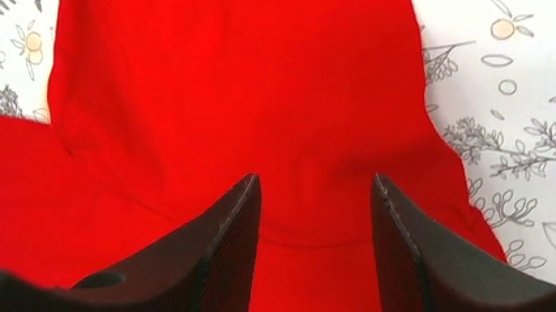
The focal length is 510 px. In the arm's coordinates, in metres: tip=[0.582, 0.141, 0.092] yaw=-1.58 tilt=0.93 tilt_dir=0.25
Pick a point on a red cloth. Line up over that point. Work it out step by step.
Red cloth: at (238, 35)
Spot straight below the gripper: (369, 167)
Error right in the image ≈ -0.061 m
Error up in the image ≈ 0.058 m
Image right, in the arm's axes = (cos(yaw), sin(yaw)) = (cos(-1.58), sin(-1.58)) = (-0.009, -1.000)
Image up, in the arm's axes = (-sin(yaw), cos(yaw)) = (1.000, -0.009)
Move = error right · image right + error up · image up = -0.061 · (-0.009, -1.000) + 0.058 · (1.000, -0.009) = (0.059, 0.060) m
New position = tip + move = (0.582, 0.141) + (0.059, 0.060) = (0.641, 0.201) m
Length of the move = √(0.059² + 0.060²) = 0.084 m
Already lined up (within 0.02 m)? 0.084 ≥ 0.02, so no
